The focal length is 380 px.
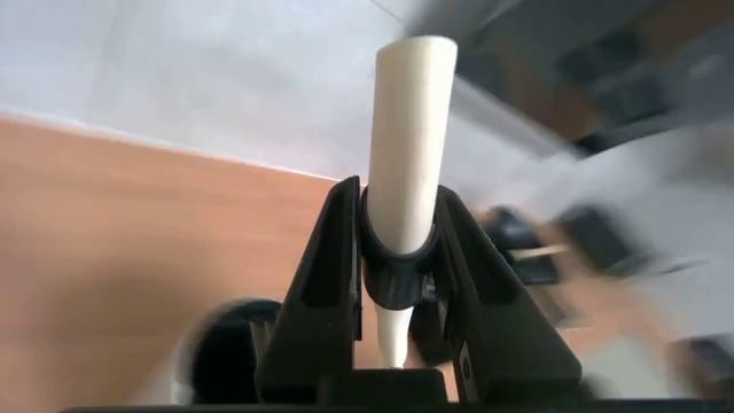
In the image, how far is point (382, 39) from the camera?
0.723 m

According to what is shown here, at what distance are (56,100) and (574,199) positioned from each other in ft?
5.413

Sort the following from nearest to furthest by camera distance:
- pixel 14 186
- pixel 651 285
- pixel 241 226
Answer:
pixel 14 186 → pixel 241 226 → pixel 651 285

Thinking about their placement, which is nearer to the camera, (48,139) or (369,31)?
(48,139)

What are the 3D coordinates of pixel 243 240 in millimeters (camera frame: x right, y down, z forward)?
(-214, 53, 640)

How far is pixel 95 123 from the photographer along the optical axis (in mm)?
621

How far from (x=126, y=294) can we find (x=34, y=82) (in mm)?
361

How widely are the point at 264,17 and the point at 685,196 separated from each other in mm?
1408

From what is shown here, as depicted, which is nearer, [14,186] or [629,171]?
[14,186]

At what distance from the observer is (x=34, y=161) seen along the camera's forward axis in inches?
20.10

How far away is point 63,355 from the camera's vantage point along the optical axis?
1.269ft

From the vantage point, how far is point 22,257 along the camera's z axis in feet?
1.391

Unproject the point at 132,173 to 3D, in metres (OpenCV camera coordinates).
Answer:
(-0.377, -0.058, 0.587)

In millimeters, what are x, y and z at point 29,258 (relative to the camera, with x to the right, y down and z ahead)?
(-398, 58, 427)

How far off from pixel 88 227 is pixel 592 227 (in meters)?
1.433

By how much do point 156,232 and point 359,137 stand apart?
525 millimetres

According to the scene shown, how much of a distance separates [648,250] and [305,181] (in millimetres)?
1272

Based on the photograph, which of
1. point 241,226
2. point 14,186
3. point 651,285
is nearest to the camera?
point 14,186

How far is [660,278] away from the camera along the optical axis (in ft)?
4.305

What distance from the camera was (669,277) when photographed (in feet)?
4.239

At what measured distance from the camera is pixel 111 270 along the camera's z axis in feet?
1.552

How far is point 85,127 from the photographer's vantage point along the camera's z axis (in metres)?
0.603

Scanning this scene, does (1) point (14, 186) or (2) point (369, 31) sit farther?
(2) point (369, 31)
